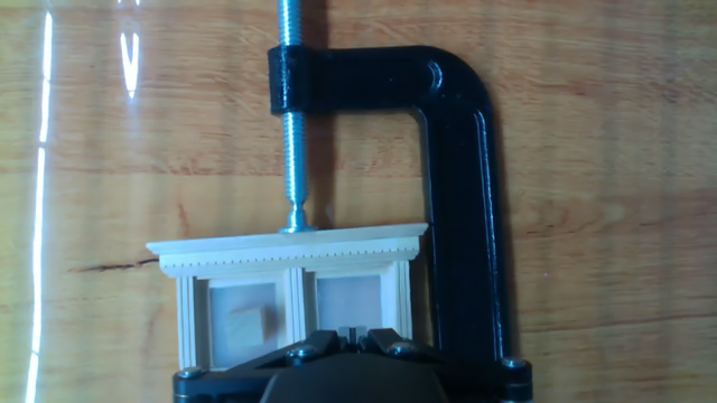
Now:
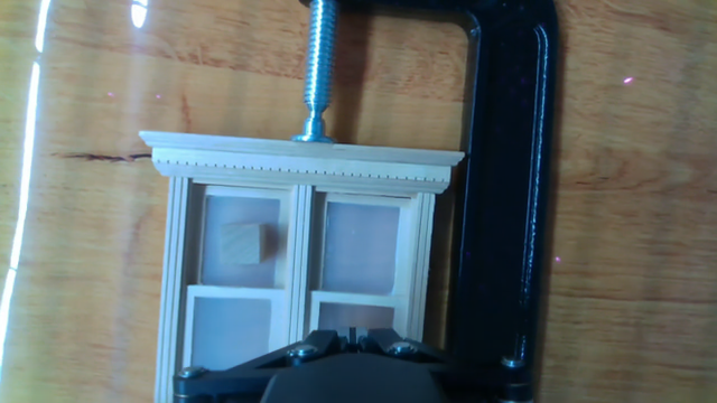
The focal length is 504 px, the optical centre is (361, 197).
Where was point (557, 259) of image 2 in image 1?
[521, 300]
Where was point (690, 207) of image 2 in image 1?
[627, 240]
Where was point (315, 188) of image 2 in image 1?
[304, 269]
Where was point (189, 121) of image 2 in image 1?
[187, 224]
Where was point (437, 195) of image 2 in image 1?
[410, 261]
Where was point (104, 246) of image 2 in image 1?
[124, 346]
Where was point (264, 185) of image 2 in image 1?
[260, 273]
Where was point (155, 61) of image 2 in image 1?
[151, 176]
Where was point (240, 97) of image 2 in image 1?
[229, 198]
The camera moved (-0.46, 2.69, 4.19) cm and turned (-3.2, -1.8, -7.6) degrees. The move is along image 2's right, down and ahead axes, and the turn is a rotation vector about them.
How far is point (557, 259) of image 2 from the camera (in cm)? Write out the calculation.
In image 1: (521, 300)
Lens distortion: small
With the camera's turn undone = (521, 300) rotated by (3.2, 1.8, 7.6) degrees = (523, 293)
Shift in x = 523 - 557 = -34 px
Pixels from centre = 523 - 361 = 162 px
Depth = (focal length × move right - pixels from centre × move ahead) / shift = (504 × (-0.46) - 162 × 4.19) / (-34) = (-231.84 - 678.78) / (-34) = -910.62 / (-34) = 26.8 cm
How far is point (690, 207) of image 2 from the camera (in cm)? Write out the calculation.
In image 1: (627, 240)
Lens distortion: small
With the camera's turn undone = (627, 240) rotated by (3.2, 1.8, 7.6) degrees = (640, 249)
Shift in x = 640 - 690 = -50 px
Pixels from centre = 640 - 361 = 279 px
Depth = (focal length × move right - pixels from centre × move ahead) / shift = (504 × (-0.46) - 279 × 4.19) / (-50) = (-231.84 - 1169.01) / (-50) = -1400.85 / (-50) = 28.0 cm
